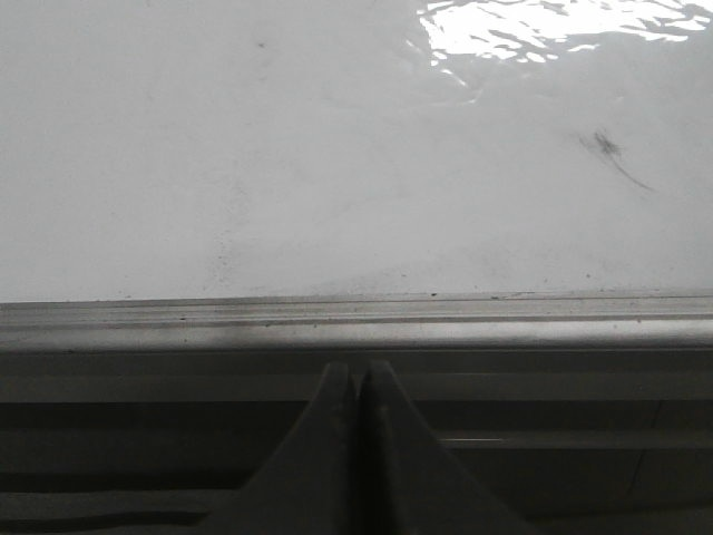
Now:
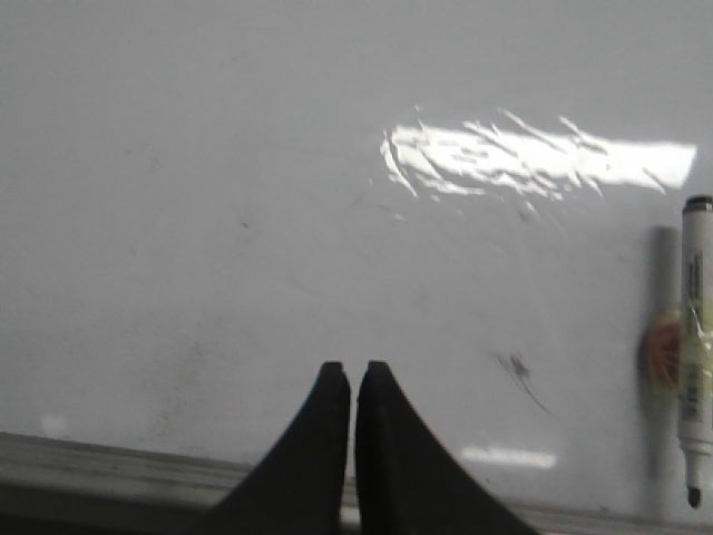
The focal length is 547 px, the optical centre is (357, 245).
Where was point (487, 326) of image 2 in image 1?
[562, 105]
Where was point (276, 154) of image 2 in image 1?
out of view
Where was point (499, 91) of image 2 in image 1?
out of view
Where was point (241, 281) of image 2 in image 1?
[272, 108]
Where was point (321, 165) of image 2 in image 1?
out of view
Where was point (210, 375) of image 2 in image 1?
[259, 212]
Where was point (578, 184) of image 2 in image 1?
out of view
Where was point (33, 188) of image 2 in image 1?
[35, 51]
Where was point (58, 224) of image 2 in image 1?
[68, 84]
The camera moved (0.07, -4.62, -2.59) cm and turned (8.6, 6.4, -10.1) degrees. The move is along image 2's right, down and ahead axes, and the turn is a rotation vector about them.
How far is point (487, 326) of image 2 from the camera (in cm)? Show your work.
In image 1: (562, 105)
Lens distortion: small
With the camera's turn undone = (562, 105) rotated by (-8.6, -6.4, 10.1) degrees = (504, 223)
Parallax in y = 223 - 326 = -103 px
Pixels from centre = 223 - 245 = -22 px
Depth = (focal length * move down - pixels from centre * move ahead) / parallax = (547 * (-4.62) - (-22) * (-2.59)) / (-103) = (-2527.14 - 56.98) / (-103) = -2584.12 / (-103) = 25.1 cm
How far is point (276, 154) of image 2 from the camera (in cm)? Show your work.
In image 1: out of view, so can't triangulate
Depth ≈ 27.0 cm
